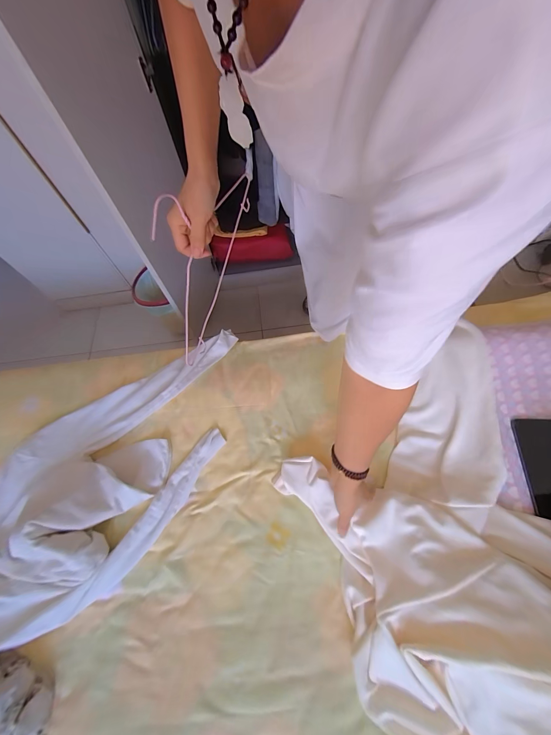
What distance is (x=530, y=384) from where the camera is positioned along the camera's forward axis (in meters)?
0.532

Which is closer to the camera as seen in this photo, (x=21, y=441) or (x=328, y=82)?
(x=328, y=82)

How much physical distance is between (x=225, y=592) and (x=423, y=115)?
0.647 m

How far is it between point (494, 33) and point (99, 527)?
731 mm

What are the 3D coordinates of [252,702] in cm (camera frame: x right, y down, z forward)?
(-3.6, 51.3, 42.2)

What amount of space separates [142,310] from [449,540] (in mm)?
1530

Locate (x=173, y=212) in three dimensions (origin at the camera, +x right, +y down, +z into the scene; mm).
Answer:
(-141, -215, 383)

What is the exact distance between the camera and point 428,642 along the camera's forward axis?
394 mm

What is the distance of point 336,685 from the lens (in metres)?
0.431

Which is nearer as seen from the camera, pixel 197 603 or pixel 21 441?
pixel 197 603

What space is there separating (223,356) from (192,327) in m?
0.411

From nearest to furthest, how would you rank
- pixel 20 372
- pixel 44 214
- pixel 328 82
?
pixel 328 82 → pixel 20 372 → pixel 44 214

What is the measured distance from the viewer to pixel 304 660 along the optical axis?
0.445 metres

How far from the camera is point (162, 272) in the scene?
0.796 metres

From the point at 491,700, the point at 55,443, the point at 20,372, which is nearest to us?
the point at 491,700

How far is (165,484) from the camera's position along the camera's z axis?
1.843 ft

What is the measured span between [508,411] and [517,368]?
87mm

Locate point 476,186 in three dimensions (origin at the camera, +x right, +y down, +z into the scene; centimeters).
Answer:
(8.0, -7.2, 11.0)

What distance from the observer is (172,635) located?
46.3 centimetres

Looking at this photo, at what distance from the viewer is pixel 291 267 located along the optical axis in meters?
1.274

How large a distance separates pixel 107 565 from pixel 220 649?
9.42 inches

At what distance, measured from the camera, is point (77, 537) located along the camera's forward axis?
0.488 m

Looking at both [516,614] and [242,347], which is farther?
[242,347]
